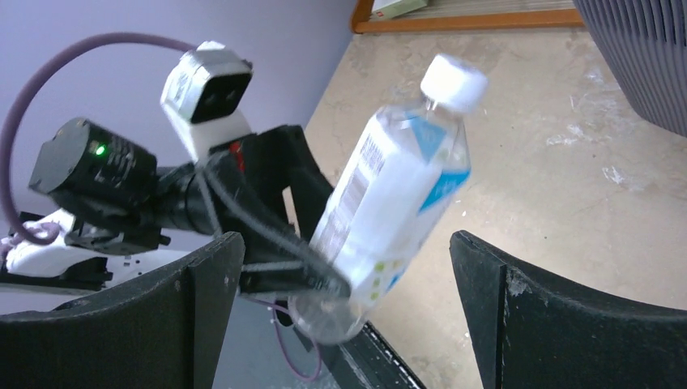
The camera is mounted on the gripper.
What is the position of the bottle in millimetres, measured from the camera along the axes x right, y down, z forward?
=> 28, -13, 172
